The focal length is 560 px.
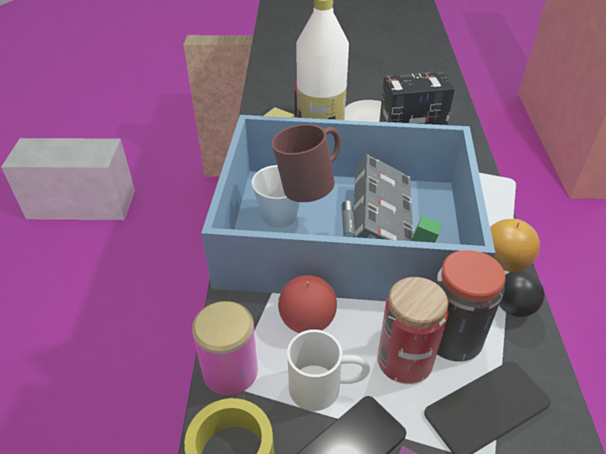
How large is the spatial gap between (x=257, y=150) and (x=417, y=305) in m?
0.49

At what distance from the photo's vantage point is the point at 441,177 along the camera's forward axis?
103.2cm

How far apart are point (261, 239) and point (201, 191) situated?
168.1cm

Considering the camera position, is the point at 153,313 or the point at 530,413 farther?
the point at 153,313

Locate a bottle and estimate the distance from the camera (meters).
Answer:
[322, 66], 0.927 meters

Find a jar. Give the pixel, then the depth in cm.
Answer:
(412,330), 65.9 cm

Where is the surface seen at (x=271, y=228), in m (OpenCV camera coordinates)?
(-0.053, 0.003, 0.953)

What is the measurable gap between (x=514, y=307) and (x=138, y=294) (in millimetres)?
1508

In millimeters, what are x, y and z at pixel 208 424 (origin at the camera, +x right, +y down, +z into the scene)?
(-113, 238, 673)

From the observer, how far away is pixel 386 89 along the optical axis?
0.99m

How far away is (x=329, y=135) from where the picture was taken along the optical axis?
99.2 centimetres

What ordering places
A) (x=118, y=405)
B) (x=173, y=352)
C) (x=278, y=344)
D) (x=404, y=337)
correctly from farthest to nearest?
(x=173, y=352) > (x=118, y=405) > (x=278, y=344) > (x=404, y=337)

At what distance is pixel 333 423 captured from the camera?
696mm

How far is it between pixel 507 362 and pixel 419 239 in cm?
22.4

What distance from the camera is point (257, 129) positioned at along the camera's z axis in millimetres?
999

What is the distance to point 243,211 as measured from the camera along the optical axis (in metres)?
0.98

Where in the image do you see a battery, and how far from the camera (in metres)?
(348,219), 0.871 metres

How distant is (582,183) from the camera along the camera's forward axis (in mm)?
2300

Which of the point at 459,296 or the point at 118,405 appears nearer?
the point at 459,296

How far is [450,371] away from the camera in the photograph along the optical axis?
0.76m
